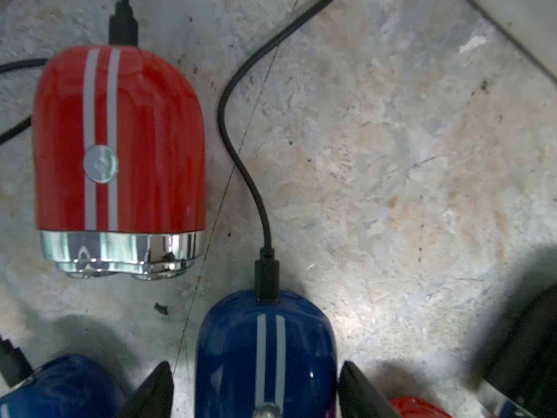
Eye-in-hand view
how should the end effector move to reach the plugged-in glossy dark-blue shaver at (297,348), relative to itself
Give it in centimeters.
1.4 to the right, then 1.5 up, then 0.3 back
